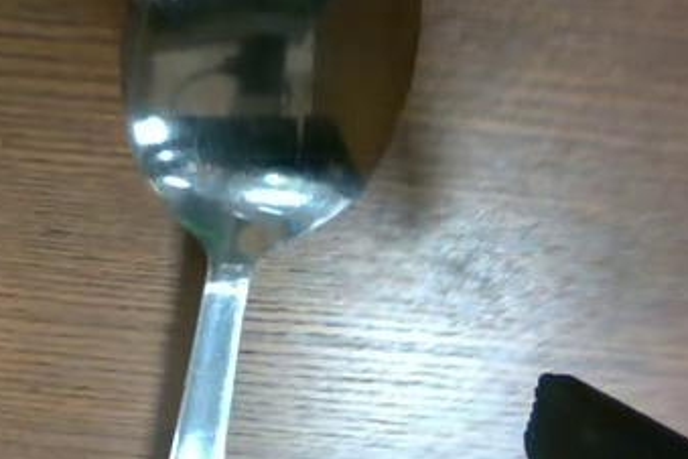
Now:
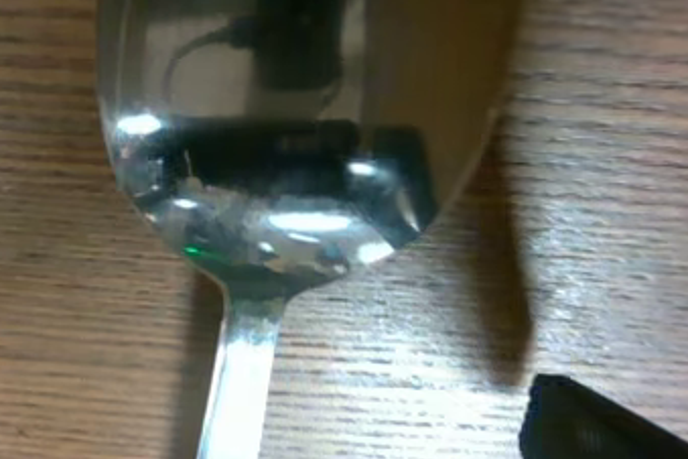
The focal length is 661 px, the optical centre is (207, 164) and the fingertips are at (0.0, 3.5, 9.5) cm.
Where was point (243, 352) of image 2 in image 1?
[220, 306]
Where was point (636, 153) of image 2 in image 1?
[517, 154]
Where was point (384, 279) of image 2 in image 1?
[332, 253]
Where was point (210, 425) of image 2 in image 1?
[191, 380]
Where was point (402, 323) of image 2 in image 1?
[347, 291]
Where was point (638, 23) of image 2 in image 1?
[510, 58]
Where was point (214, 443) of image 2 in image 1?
[194, 399]
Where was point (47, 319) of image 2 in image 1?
[63, 286]
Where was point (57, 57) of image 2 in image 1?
[86, 73]
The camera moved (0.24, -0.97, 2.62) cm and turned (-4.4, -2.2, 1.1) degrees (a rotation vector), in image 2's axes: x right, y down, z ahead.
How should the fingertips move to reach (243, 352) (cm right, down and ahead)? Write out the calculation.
Same point in image 1: (220, 306)
Lens distortion: small
Corrected for the turn = (220, 306) rotated by (4.4, 2.2, -1.1) degrees = (247, 253)
Shift in y = 253 − 352 = -99 px
Pixels from centre = 253 − 164 = 89 px
Depth = (focal length × move down − pixels from centre × move ahead) ÷ shift = (661 × (-0.97) − 89 × 2.62) ÷ (-99) = (-641.17 − 233.18) ÷ (-99) = -874.35 ÷ (-99) = 8.8 cm
Right of the camera = (x − centre x) × depth ÷ focal length = (243 − 207) × 8.8 ÷ 661 = 0.5 cm
Down from the camera = (y − centre y) × depth ÷ focal length = (352 − 164) × 8.8 ÷ 661 = 2.5 cm
Offset = (right, down, depth) − fingertips = (0.5, 2.5, 8.8) − (0.0, 3.5, 9.5) = (0.5, -1.0, -0.7) cm
Between the fingers? maybe
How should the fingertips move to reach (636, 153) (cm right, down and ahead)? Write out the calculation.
Same point in image 1: (517, 154)
Lens distortion: small
Corrected for the turn = (517, 154) rotated by (4.4, 2.2, -1.1) degrees = (549, 96)
Shift in x = 549 − 636 = -87 px
Pixels from centre = 549 − 207 = 342 px
Depth = (focal length × move right − pixels from centre × move ahead) ÷ shift = (661 × 0.24 − 342 × 2.62) ÷ (-87) = (158.64 − 896.04) ÷ (-87) = -737.4 ÷ (-87) = 8.5 cm
Right of the camera = (x − centre x) × depth ÷ focal length = (636 − 207) × 8.5 ÷ 661 = 5.5 cm
Down from the camera = (y − centre y) × depth ÷ focal length = (153 − 164) × 8.5 ÷ 661 = -0.1 cm
Offset = (right, down, depth) − fingertips = (5.5, -0.1, 8.5) − (0.0, 3.5, 9.5) = (5.5, -3.6, -1.0) cm
Between the fingers? no
